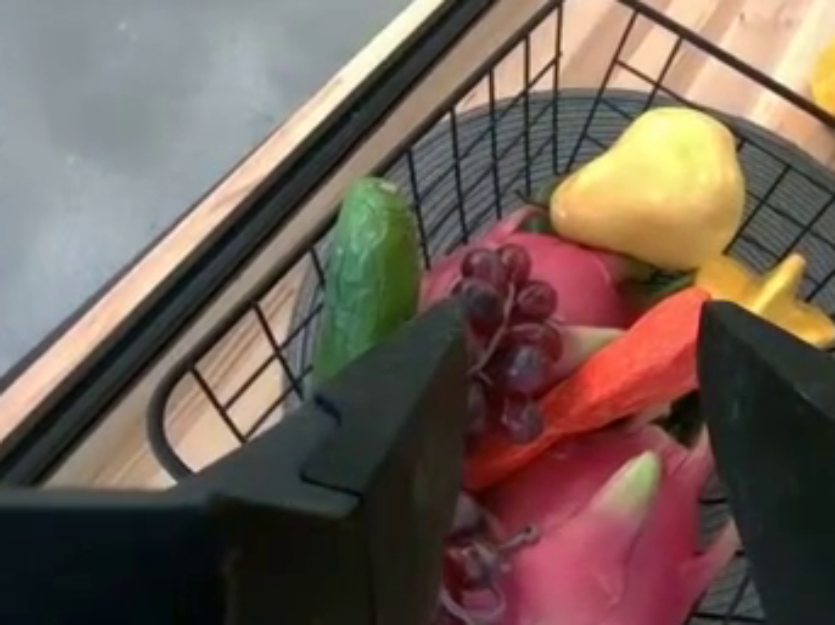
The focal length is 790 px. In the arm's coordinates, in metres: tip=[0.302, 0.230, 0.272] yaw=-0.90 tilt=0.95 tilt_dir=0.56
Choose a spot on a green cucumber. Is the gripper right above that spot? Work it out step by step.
Green cucumber: at (371, 266)
Going straight down, the gripper lands at: (480, 567)
Offset right in the picture ≈ -0.045 m
Offset up in the picture ≈ 0.096 m
Picture right, in the arm's axes = (cos(yaw), sin(yaw)) = (cos(-0.90), sin(-0.90)) = (0.622, -0.783)
Picture up, in the arm's axes = (-sin(yaw), cos(yaw)) = (0.783, 0.622)
Move = offset right × picture right + offset up × picture up = -0.045 × (0.622, -0.783) + 0.096 × (0.783, 0.622) = (0.047, 0.095) m
Target = tip + move = (0.302, 0.230) + (0.047, 0.095) = (0.349, 0.325) m
Distance to move = √(0.047² + 0.095²) = 0.106 m
Lined up (within 0.02 m)? 0.106 ≥ 0.02, so no
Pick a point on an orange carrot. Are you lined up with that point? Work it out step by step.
Orange carrot: at (592, 383)
Going straight down, the gripper lands at: (480, 567)
Offset right in the picture ≈ 0.042 m
Offset up in the picture ≈ 0.067 m
Picture right, in the arm's axes = (cos(yaw), sin(yaw)) = (cos(-0.90), sin(-0.90)) = (0.622, -0.783)
Picture up, in the arm's axes = (-sin(yaw), cos(yaw)) = (0.783, 0.622)
Move = offset right × picture right + offset up × picture up = 0.042 × (0.622, -0.783) + 0.067 × (0.783, 0.622) = (0.079, 0.009) m
Target = tip + move = (0.302, 0.230) + (0.079, 0.009) = (0.381, 0.239) m
Distance to move = √(0.079² + 0.009²) = 0.080 m
Lined up (within 0.02 m)? 0.080 ≥ 0.02, so no
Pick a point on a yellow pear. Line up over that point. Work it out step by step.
Yellow pear: at (648, 193)
Going straight down, the gripper lands at: (480, 567)
Offset right in the picture ≈ 0.074 m
Offset up in the picture ≈ 0.162 m
Picture right, in the arm's axes = (cos(yaw), sin(yaw)) = (cos(-0.90), sin(-0.90)) = (0.622, -0.783)
Picture up, in the arm's axes = (-sin(yaw), cos(yaw)) = (0.783, 0.622)
Move = offset right × picture right + offset up × picture up = 0.074 × (0.622, -0.783) + 0.162 × (0.783, 0.622) = (0.173, 0.043) m
Target = tip + move = (0.302, 0.230) + (0.173, 0.043) = (0.475, 0.273) m
Distance to move = √(0.173² + 0.043²) = 0.178 m
Lined up already (within 0.02 m)? 0.178 ≥ 0.02, so no
